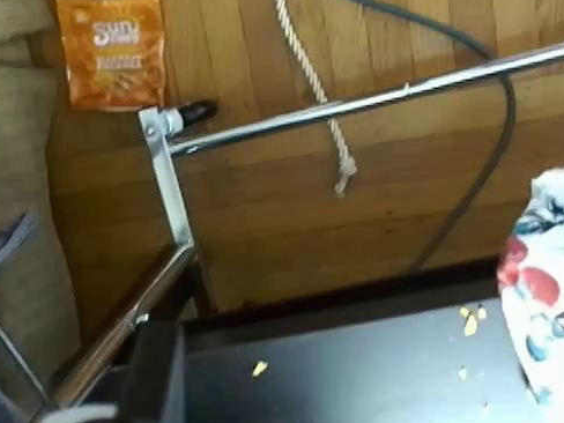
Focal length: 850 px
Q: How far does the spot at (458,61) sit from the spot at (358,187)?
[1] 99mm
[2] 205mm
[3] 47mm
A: [2] 205mm
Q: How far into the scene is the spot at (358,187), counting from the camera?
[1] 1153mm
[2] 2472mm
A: [1] 1153mm
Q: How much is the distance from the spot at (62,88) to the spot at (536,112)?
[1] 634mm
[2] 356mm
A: [1] 634mm
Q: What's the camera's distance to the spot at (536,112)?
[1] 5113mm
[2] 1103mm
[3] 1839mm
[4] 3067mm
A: [2] 1103mm
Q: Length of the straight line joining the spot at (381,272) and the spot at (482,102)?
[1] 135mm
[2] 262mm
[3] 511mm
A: [2] 262mm
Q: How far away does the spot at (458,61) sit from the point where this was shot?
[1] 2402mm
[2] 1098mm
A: [2] 1098mm
